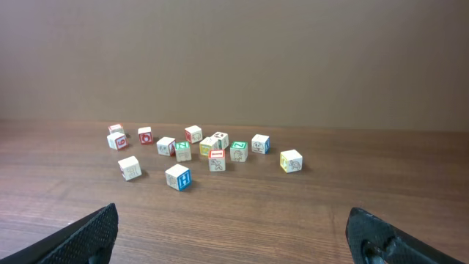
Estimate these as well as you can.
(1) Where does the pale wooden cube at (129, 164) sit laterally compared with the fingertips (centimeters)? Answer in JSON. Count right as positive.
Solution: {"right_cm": -19.2}
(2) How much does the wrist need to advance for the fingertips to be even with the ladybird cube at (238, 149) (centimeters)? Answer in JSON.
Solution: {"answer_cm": 34.5}
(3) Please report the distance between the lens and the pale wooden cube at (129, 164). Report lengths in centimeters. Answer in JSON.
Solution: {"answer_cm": 43.8}
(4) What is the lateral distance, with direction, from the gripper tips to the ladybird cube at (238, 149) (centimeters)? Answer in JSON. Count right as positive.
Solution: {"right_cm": 1.0}
